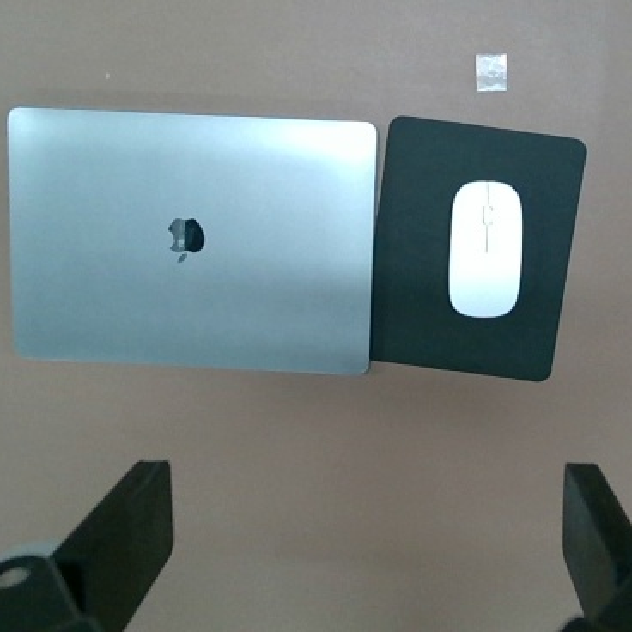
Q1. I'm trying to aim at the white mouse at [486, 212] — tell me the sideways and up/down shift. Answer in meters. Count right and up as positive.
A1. [+0.072, +0.041]

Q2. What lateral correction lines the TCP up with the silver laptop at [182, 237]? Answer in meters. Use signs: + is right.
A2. -0.177

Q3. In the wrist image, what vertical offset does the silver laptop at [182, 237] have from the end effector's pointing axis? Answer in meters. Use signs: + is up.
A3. +0.020

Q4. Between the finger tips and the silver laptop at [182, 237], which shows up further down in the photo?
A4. The finger tips.

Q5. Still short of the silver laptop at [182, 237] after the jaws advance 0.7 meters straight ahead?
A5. No.

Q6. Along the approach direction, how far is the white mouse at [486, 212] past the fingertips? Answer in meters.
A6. 0.388

